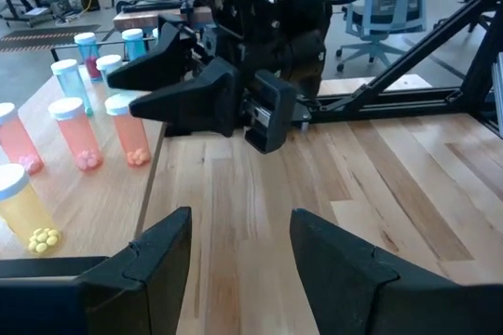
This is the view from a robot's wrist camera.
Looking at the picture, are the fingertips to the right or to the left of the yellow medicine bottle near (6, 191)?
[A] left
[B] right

B

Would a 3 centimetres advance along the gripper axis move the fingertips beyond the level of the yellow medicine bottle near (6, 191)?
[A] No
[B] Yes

A

